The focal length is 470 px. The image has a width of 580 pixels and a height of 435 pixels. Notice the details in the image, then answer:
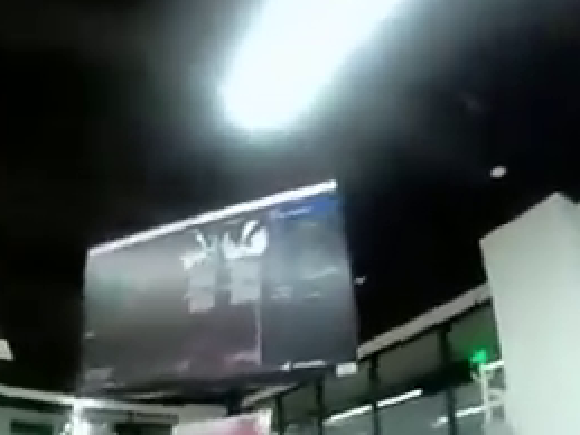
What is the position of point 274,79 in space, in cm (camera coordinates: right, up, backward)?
(-5.8, 56.5, -187.9)

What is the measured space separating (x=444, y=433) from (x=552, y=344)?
1.554m

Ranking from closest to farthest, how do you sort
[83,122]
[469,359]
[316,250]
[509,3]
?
[316,250] < [509,3] < [83,122] < [469,359]

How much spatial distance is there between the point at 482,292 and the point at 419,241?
931mm

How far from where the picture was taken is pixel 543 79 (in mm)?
2014

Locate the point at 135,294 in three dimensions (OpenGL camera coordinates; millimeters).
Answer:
(-315, -153, -922)

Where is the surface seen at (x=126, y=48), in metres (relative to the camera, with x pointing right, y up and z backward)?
(-0.687, 0.760, -1.890)

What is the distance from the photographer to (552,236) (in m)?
2.574

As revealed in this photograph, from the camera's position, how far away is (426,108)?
2211 millimetres

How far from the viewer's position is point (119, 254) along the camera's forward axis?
98.9 centimetres

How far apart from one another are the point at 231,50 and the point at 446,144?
1197 millimetres

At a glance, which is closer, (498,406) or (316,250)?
(316,250)

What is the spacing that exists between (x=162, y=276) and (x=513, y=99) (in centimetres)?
196.8

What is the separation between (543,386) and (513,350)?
0.303m

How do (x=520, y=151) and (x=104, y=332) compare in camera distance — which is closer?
(x=104, y=332)

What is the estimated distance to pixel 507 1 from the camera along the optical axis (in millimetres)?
1712

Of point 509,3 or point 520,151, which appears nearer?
point 509,3

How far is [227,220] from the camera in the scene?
2.975 feet

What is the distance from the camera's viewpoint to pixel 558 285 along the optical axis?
2.441 meters

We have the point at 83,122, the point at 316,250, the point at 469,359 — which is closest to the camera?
the point at 316,250

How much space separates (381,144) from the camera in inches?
94.84

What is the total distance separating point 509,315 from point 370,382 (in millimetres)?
2067

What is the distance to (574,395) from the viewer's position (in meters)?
2.131
